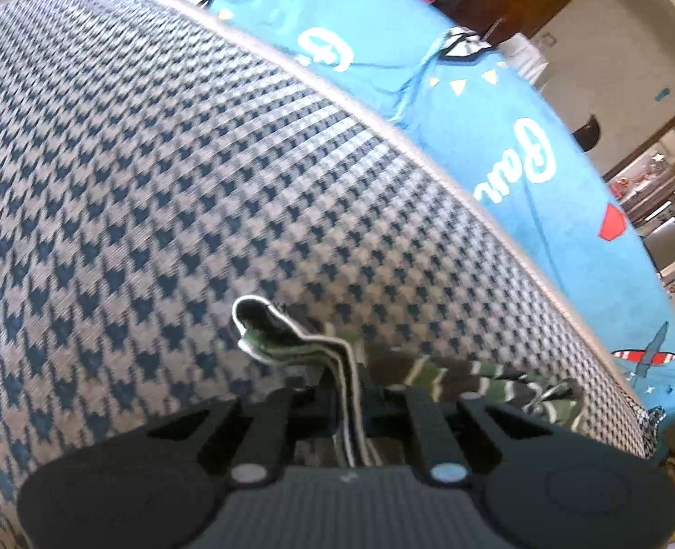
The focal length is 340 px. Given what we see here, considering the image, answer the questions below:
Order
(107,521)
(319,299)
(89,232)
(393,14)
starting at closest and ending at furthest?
(107,521)
(89,232)
(319,299)
(393,14)

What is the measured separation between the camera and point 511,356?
0.324 meters

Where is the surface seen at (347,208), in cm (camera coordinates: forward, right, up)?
(30.5, 0.9, 6.0)

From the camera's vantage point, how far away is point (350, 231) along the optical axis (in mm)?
293

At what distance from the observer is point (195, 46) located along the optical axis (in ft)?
1.062

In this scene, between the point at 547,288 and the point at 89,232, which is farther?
the point at 547,288

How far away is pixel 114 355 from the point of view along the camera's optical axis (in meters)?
0.155

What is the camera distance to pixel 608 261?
16.49 inches

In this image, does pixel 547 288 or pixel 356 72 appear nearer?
pixel 356 72

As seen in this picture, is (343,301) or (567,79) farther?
(567,79)

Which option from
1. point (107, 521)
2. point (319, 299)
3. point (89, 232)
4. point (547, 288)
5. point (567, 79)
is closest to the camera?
point (107, 521)

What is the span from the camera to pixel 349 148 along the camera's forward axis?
35.2cm

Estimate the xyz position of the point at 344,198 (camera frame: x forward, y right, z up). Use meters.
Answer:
(0.310, 0.006, 0.071)

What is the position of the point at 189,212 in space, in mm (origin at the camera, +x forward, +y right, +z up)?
(228, -107, 46)

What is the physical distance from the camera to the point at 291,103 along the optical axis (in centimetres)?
34.5

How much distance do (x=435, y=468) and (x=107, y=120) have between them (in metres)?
0.327

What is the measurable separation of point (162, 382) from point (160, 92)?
27.1 centimetres

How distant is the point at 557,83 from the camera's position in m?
2.724

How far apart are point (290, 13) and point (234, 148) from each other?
10.09 inches

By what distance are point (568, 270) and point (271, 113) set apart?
1.568 ft

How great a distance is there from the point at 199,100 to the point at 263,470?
331 millimetres

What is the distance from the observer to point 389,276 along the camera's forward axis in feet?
0.954

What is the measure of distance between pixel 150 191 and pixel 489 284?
0.349 metres
